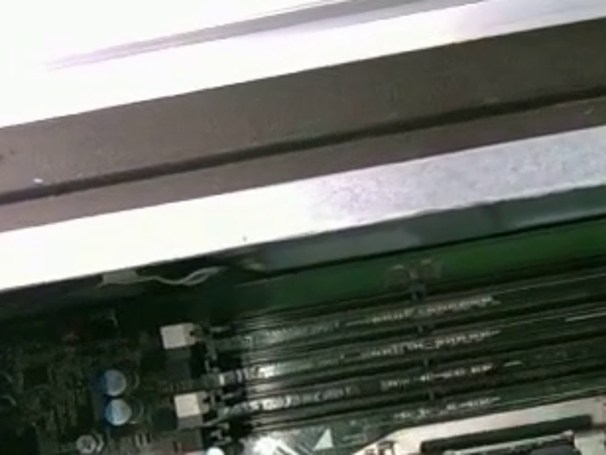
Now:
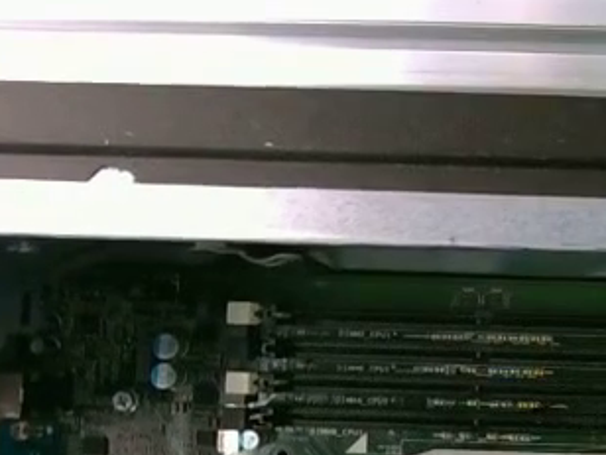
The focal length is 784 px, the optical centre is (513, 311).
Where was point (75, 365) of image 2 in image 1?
[34, 418]
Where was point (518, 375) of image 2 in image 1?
[465, 341]
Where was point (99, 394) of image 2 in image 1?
[63, 442]
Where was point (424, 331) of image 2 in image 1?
[363, 317]
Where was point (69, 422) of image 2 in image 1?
out of view
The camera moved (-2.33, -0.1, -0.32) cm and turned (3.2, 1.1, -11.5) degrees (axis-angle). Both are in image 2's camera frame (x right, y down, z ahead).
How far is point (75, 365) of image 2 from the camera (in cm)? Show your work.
Match in image 1: (34, 418)
Lens distortion: too large to triangulate
Depth ≈ 24.1 cm
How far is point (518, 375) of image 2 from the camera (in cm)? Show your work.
Match in image 1: (465, 341)
Lens distortion: small
Corrected for the turn = (465, 341) rotated by (-3.2, -1.1, 11.5) degrees = (440, 373)
Disparity in x = 440 − 518 = -78 px
Pixels from centre = 440 − 513 = -73 px
Depth = (focal length × move right − pixels from centre × move ahead) ÷ disparity = (784 × (-2.33) − (-73) × (-0.32)) ÷ (-78) = (-1826.72 − 23.36) ÷ (-78) = -1850.08 ÷ (-78) = 23.7 cm
